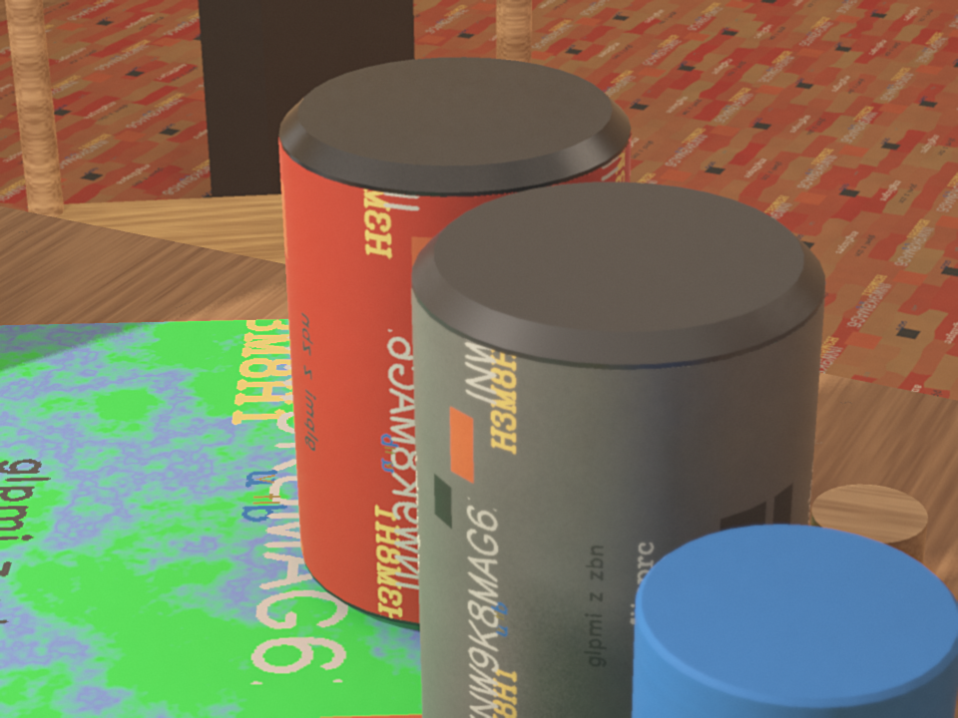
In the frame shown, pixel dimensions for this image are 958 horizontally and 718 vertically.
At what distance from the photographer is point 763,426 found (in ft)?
1.20

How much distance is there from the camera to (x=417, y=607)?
0.46m

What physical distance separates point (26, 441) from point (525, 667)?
21.0 cm

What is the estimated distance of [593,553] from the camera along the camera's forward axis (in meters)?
0.37

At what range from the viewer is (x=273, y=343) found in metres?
0.60

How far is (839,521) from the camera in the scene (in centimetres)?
45.6

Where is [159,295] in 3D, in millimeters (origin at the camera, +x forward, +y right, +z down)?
(630, -94, -19)

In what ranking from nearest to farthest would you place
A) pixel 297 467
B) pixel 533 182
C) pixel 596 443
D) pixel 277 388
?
1. pixel 596 443
2. pixel 533 182
3. pixel 297 467
4. pixel 277 388

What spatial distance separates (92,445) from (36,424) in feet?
0.07

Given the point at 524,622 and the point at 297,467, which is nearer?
the point at 524,622

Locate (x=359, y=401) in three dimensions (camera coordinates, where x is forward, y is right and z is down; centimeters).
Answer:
(44.6, -2.5, 0.9)

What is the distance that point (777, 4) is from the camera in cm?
372.3

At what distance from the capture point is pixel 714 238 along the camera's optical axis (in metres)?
0.39

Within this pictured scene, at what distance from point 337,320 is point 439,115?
48 millimetres

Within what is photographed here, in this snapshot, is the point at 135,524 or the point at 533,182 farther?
the point at 135,524

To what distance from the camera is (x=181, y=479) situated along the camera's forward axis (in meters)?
0.53

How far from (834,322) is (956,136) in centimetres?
68.2

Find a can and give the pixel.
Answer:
(595, 426)
